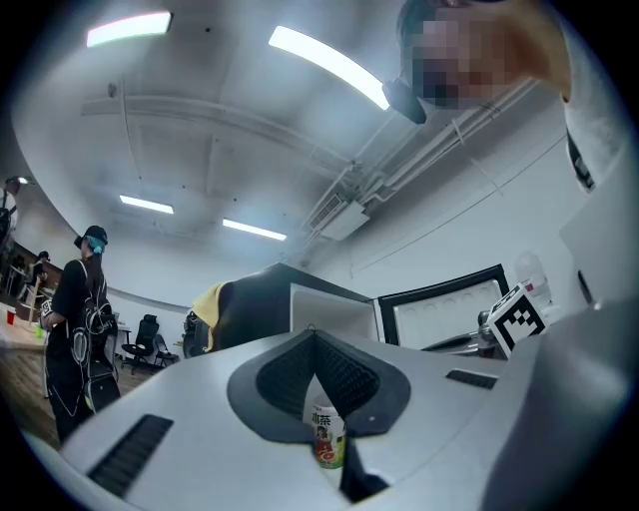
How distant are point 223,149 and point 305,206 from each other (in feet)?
6.02

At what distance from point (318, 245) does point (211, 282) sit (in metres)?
2.94

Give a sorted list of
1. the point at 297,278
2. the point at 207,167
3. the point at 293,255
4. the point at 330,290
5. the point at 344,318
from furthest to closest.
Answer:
1. the point at 293,255
2. the point at 207,167
3. the point at 344,318
4. the point at 330,290
5. the point at 297,278

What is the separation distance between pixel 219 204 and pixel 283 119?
2.08m

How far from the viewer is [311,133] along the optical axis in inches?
72.36

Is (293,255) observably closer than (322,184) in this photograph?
No

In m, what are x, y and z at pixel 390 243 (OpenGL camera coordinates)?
(1.214, 0.204, -2.391)

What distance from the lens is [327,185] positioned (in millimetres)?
2670

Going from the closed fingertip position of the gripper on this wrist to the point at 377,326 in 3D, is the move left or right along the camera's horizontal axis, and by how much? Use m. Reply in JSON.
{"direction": "right", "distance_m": 0.180}

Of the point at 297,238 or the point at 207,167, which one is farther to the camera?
the point at 297,238

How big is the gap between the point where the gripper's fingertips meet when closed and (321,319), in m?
0.47

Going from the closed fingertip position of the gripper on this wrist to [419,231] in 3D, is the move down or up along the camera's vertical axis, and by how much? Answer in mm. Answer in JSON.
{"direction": "up", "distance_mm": 409}

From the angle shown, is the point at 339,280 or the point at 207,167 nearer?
the point at 207,167

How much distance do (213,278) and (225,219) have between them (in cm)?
178.9

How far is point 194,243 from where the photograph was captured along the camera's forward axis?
3255 mm

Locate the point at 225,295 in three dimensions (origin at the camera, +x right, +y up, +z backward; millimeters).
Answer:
(-166, -73, -237)

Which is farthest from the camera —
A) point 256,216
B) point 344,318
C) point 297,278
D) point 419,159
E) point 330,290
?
point 256,216

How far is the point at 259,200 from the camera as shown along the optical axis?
2807 mm

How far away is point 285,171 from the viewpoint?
233.8 centimetres

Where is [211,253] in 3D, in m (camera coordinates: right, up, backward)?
(-2.799, 0.054, -3.433)

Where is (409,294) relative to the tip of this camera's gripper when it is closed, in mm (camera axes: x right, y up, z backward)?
(270, -69, -301)

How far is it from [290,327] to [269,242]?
161.15 inches

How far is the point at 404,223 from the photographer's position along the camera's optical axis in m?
2.21

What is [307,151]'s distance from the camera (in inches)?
81.96

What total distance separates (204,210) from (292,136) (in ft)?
7.88

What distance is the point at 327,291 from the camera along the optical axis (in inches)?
10.18

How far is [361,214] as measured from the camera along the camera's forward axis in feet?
8.27
